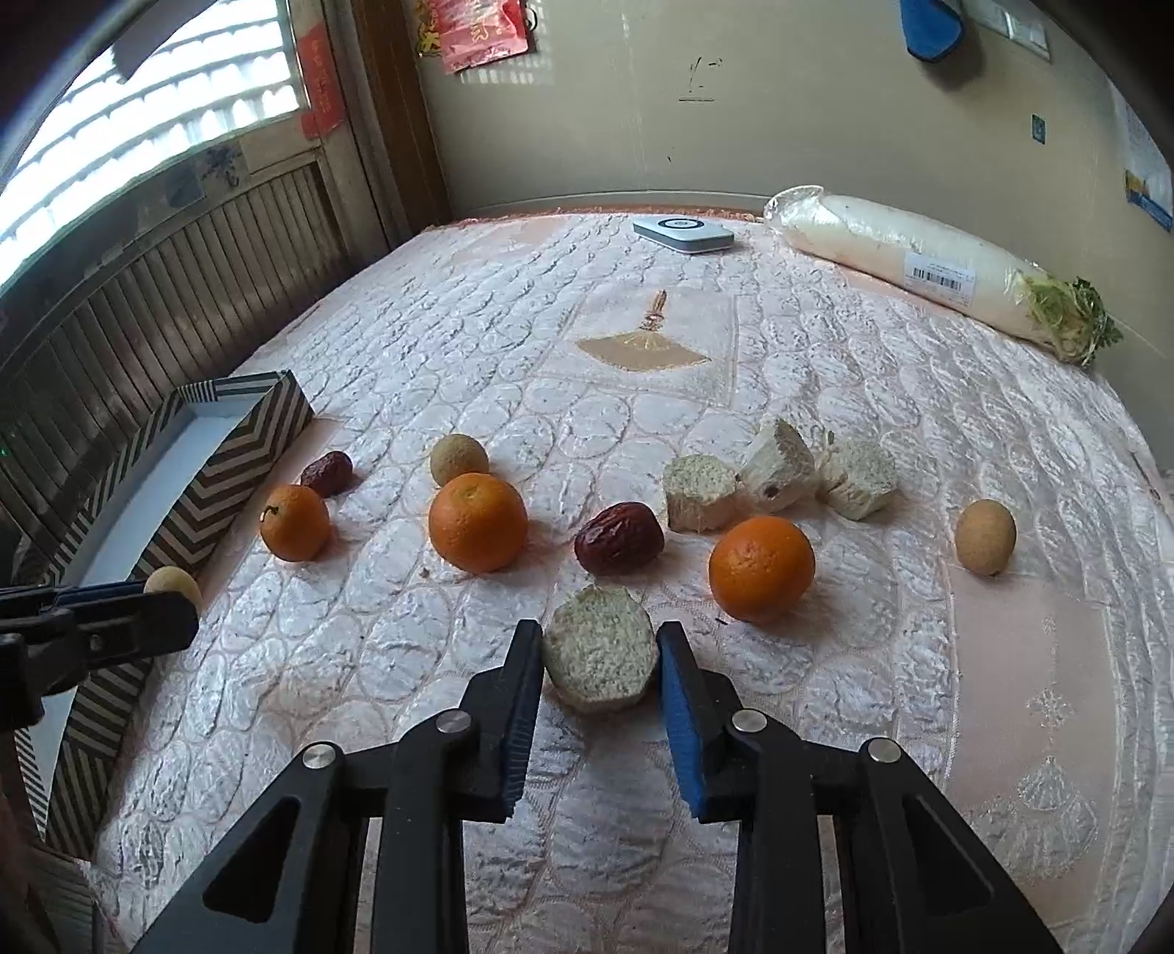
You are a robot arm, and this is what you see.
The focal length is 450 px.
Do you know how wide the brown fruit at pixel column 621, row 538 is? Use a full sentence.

The brown fruit at pixel column 621, row 538 is approximately 2.8 cm in width.

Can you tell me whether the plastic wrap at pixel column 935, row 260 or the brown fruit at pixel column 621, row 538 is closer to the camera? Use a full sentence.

Looking at the plastic wrap at pixel column 935, row 260 and the brown fruit at pixel column 621, row 538, what sits nearer the lens is the brown fruit.

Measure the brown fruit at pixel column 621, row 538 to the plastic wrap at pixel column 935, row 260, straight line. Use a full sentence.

In the real scene, the brown fruit at pixel column 621, row 538 and the plastic wrap at pixel column 935, row 260 are separated by 33.3 cm, point to point.

